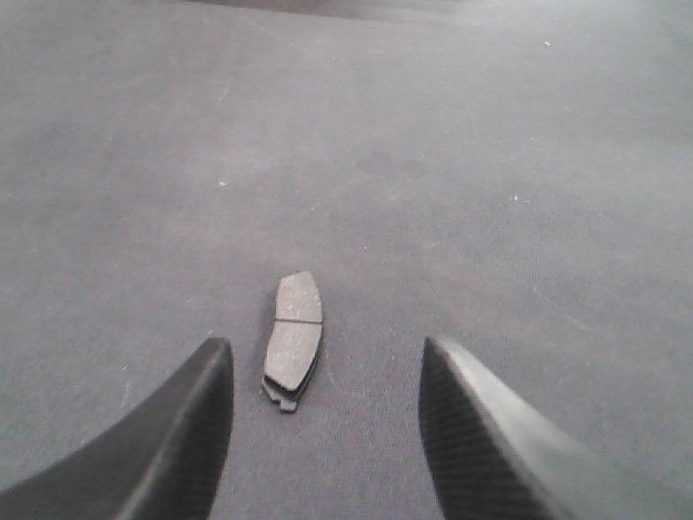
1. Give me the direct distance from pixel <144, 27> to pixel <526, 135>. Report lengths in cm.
51 centimeters
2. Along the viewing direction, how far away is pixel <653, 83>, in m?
0.76 meters
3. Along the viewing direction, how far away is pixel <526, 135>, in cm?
62 centimeters
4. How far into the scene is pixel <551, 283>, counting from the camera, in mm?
449 millimeters
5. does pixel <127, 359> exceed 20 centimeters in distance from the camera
yes
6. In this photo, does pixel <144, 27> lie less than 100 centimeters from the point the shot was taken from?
yes
